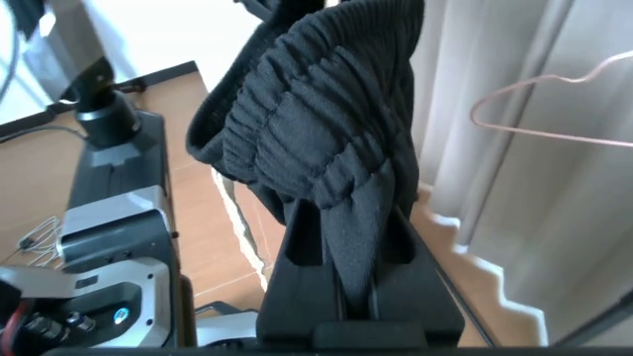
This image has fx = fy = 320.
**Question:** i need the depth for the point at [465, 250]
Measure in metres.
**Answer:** Approximately 1.294 m.

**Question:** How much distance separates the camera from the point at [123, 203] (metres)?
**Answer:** I'd say 0.503 m.

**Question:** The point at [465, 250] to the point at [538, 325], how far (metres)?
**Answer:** They're about 0.339 m apart.

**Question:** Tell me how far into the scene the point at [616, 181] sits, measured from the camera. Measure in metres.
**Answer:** It's roughly 0.658 m from the lens.

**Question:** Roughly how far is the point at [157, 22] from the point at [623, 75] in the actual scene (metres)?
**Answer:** roughly 2.449 m

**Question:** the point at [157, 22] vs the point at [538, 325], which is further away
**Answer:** The more distant is the point at [157, 22].

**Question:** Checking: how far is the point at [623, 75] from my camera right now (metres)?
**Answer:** That's 0.590 m.

